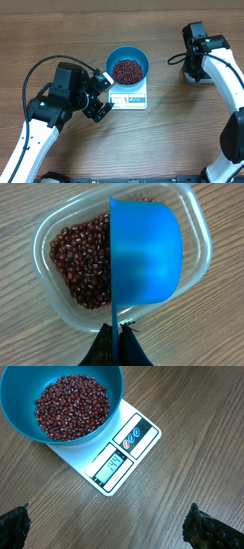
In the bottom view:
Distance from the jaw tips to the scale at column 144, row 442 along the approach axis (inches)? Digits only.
7.9
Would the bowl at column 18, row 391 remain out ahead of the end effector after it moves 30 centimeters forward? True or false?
false
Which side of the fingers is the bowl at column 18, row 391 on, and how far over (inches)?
left 5.5
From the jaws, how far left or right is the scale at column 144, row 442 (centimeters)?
right 6.1
